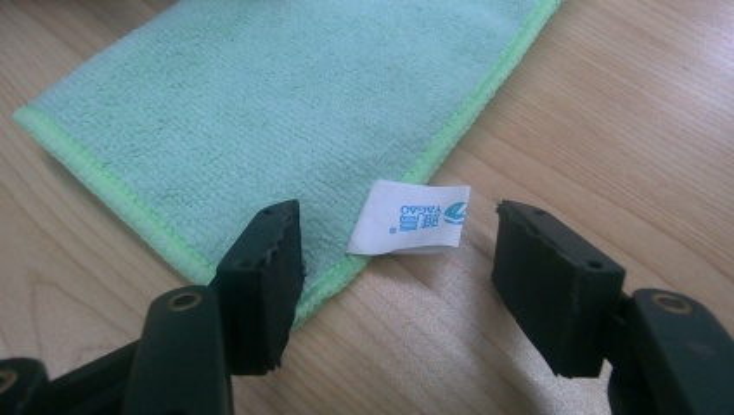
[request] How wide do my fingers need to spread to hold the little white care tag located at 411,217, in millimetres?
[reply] 26 millimetres
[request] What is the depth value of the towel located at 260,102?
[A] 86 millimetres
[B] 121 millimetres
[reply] B
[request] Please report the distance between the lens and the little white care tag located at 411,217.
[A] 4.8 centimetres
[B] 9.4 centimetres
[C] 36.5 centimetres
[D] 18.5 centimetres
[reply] B
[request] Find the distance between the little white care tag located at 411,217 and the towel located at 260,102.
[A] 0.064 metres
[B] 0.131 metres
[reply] A
